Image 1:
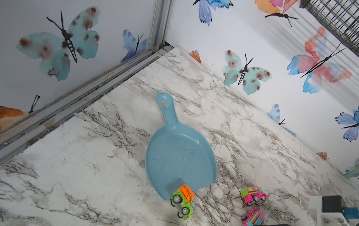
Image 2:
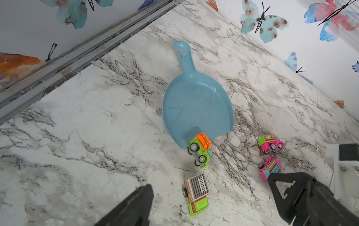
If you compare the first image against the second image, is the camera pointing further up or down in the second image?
down
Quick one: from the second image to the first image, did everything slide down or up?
down
